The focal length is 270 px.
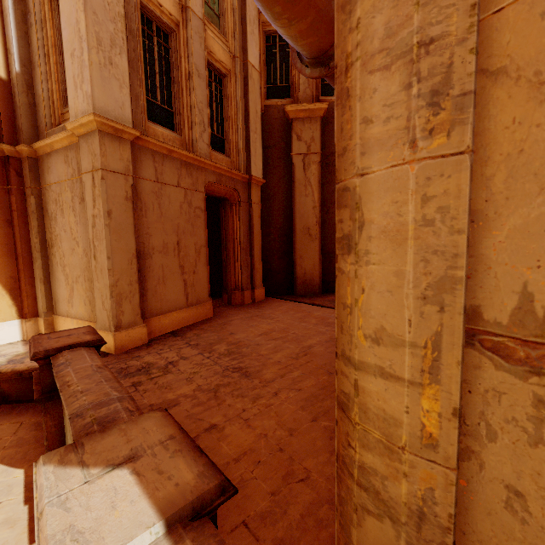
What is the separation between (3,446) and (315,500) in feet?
16.3

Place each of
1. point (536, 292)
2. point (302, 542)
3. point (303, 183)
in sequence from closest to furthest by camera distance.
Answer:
point (536, 292) → point (302, 542) → point (303, 183)

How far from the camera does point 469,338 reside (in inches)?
25.7

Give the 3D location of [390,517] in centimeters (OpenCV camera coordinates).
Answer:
(32, 67, 74)

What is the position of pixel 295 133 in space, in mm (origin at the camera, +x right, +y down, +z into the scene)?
(904, -5580, 10922)

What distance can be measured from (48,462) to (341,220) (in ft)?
5.20

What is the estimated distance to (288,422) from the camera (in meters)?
3.27

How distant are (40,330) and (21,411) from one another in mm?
2718

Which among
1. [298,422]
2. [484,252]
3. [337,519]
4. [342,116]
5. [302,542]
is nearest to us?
[484,252]

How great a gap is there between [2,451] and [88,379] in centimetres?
394

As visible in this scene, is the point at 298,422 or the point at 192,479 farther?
the point at 298,422

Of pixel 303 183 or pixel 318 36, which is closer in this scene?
pixel 318 36

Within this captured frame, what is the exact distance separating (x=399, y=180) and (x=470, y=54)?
0.85ft

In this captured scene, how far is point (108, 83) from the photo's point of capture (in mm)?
5254

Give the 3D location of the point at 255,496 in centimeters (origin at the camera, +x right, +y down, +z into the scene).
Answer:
(-14, 190, 232)

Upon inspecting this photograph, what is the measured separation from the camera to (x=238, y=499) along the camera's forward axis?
2295 mm

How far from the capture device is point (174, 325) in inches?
279

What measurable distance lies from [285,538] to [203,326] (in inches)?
225

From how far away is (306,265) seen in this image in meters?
11.4

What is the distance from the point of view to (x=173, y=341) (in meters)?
6.18

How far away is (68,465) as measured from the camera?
1.17m

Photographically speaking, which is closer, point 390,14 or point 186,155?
point 390,14

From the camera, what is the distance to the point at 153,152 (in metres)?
6.44
